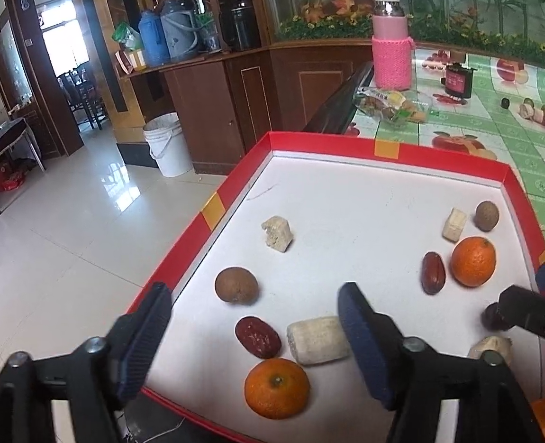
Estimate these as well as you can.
Can you tell how far the red-rimmed tray @ (438, 161) is from the camera (cm)? A rough figure will do. Number only.
25
Find a brown round fruit and give the pixel.
(237, 285)
Need depth of the red date @ (258, 337) from the camera. Answer in cm. A rough figure will do. Number only.
15
In this photo, does the spot at (333, 99) lie less than 30 centimetres from the point the shot was taken from? Reply YES or NO.
NO
Give the pixel coordinates of a pale root chunk.
(317, 339)
